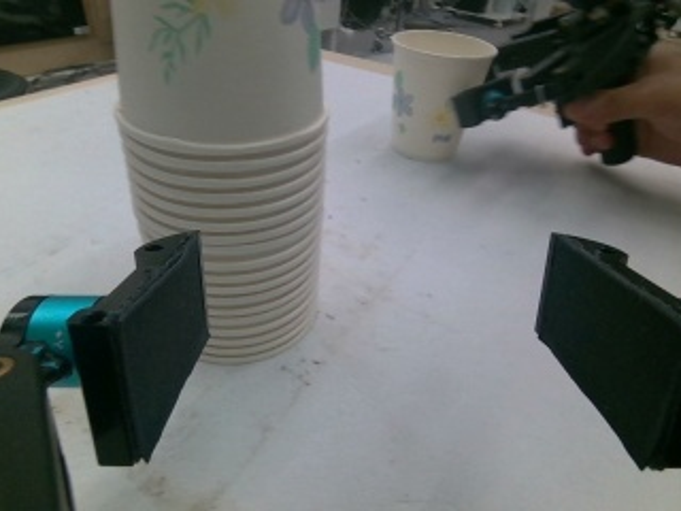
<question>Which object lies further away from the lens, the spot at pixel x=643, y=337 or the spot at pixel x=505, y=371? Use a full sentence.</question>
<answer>Given the spot at pixel x=643, y=337 and the spot at pixel x=505, y=371, the farther one from the lens is the spot at pixel x=505, y=371.</answer>
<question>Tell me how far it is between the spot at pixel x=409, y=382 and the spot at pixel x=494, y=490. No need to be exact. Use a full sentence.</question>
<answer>Measured in 3D, the distance from the spot at pixel x=409, y=382 to the spot at pixel x=494, y=490 is 5 cm.</answer>
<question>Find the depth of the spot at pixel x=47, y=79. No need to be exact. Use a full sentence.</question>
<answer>The distance between the lens and the spot at pixel x=47, y=79 is 224 cm.</answer>
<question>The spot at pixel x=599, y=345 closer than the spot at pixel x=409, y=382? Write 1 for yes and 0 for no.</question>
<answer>1</answer>
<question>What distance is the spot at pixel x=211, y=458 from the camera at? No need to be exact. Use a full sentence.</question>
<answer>From where the picture was taken, the spot at pixel x=211, y=458 is about 16 cm away.</answer>
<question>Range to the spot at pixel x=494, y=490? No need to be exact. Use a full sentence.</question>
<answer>Relative to the camera, the spot at pixel x=494, y=490 sits at a depth of 16 cm.</answer>
